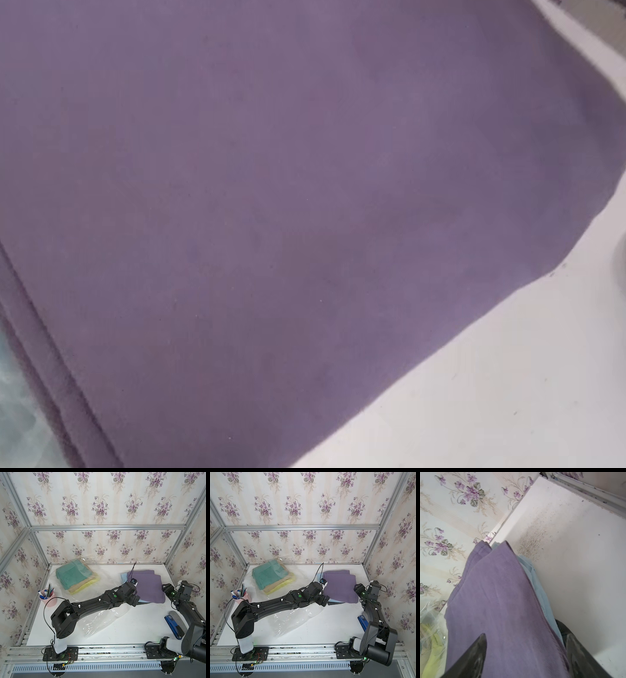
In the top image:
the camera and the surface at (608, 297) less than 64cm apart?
yes
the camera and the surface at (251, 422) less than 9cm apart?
no
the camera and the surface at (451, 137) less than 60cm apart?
yes
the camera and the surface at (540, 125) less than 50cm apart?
yes
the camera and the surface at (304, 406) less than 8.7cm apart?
no
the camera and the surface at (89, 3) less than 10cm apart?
no
